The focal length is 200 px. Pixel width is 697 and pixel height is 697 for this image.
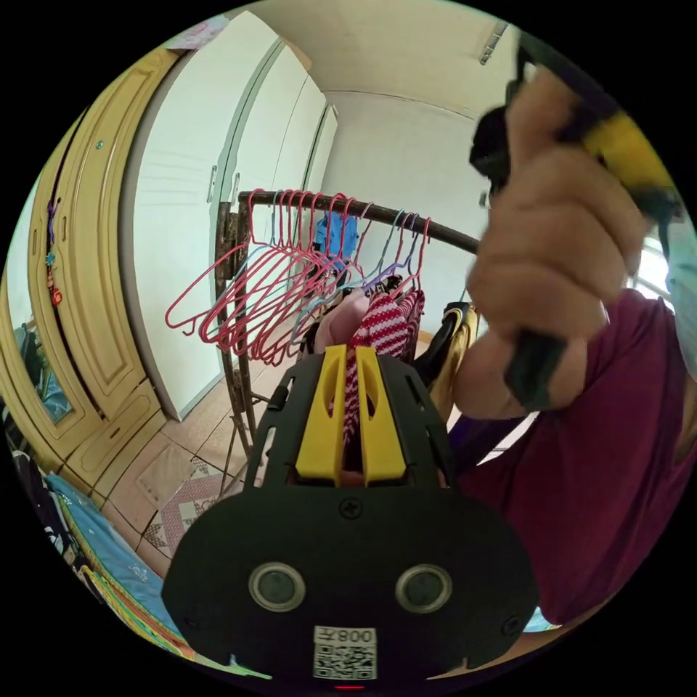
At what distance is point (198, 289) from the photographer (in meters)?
1.43

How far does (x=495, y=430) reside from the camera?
56.0 centimetres

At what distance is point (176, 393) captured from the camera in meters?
1.46

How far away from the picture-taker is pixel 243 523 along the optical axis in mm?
41

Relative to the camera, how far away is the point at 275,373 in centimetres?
250.9

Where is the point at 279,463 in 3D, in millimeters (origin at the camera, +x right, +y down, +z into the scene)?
(-26, 38, 63)

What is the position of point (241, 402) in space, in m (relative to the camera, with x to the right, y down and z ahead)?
(-0.644, 0.269, 1.059)

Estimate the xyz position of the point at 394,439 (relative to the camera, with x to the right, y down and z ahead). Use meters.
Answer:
(0.016, 0.032, 0.073)

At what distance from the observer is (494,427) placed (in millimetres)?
567

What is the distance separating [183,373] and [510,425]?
7.596ft

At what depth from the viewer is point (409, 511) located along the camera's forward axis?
0.05 m

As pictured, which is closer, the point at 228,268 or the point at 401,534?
the point at 401,534

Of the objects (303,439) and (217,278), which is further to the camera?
(217,278)

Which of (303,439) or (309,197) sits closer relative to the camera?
(303,439)

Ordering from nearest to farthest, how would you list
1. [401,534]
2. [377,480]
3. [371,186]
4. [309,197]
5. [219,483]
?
[401,534]
[377,480]
[309,197]
[219,483]
[371,186]

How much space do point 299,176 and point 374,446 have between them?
3.32 metres

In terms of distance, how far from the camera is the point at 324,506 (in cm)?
4.8

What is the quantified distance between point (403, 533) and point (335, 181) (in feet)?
12.73

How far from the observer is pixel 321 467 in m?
0.06

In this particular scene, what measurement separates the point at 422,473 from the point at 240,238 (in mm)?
826

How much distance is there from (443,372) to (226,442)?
195.6cm

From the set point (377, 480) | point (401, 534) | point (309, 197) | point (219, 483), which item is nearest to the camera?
point (401, 534)

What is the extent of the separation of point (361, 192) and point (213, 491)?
4147mm
